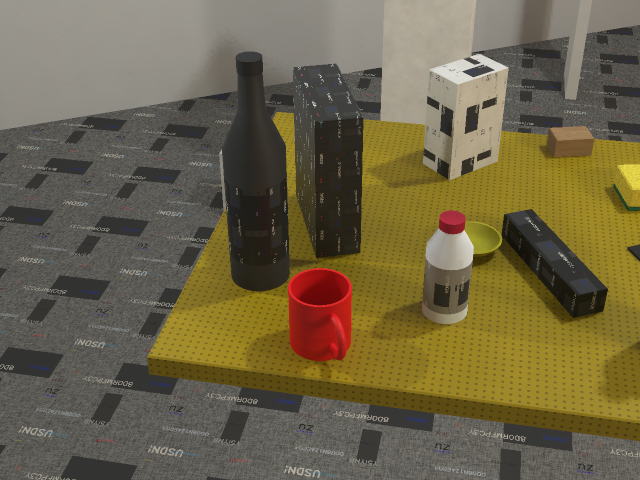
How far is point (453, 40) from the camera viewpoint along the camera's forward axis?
8.257 feet

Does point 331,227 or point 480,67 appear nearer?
point 331,227

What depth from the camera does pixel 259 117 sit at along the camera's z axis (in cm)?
106.6

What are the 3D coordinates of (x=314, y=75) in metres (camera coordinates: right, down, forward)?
(-0.007, -0.217, 1.231)

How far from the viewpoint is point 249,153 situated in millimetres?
1071

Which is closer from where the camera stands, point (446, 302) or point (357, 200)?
point (446, 302)

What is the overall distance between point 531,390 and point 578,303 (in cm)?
14.9

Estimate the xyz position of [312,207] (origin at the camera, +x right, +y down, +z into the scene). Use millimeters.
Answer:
(-10, -43, 1218)

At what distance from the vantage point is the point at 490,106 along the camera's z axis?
4.507ft

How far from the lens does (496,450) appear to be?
2.181m

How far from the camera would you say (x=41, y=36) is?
3.391 m

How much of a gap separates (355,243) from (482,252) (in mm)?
167

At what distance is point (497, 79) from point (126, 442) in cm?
132.5

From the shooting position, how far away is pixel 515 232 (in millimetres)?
1235

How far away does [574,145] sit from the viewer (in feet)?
4.742

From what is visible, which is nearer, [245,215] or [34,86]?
[245,215]

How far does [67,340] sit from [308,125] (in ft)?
5.108

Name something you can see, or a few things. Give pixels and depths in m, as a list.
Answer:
- box [464, 115]: 1.350 m
- block [570, 141]: 1.441 m
